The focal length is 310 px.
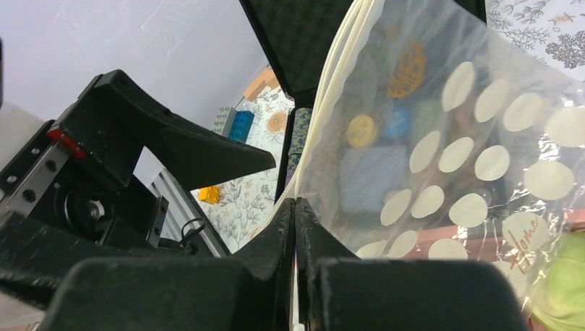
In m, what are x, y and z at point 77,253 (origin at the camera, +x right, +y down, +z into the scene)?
(-0.086, 0.035, 0.125)

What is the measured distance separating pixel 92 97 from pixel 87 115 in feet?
0.05

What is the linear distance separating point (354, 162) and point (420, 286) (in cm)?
14.6

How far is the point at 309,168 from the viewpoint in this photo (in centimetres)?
14.9

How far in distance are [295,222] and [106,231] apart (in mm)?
119

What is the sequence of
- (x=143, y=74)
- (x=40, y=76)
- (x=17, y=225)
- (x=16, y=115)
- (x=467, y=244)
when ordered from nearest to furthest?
1. (x=17, y=225)
2. (x=16, y=115)
3. (x=467, y=244)
4. (x=40, y=76)
5. (x=143, y=74)

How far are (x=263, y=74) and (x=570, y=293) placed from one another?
1.866 feet

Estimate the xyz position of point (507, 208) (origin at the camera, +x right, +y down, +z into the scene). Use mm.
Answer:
(170, 34, 242)

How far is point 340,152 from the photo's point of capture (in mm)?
166

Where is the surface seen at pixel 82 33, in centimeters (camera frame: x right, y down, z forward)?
(-35.1, -22.0, 52.3)

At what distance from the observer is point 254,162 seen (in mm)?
229

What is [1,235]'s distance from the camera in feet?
0.35

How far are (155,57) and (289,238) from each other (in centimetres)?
61.9

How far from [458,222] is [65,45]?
2.049 feet

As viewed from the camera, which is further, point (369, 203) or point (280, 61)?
point (280, 61)

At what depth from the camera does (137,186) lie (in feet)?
0.71

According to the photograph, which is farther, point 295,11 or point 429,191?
point 295,11

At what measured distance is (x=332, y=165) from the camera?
0.539ft

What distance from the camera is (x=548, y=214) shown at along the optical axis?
0.779 feet

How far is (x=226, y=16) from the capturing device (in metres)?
0.65

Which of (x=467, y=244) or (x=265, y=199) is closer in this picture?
(x=467, y=244)

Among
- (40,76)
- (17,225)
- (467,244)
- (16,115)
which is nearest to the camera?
(17,225)

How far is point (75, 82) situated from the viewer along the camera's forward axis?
553 mm
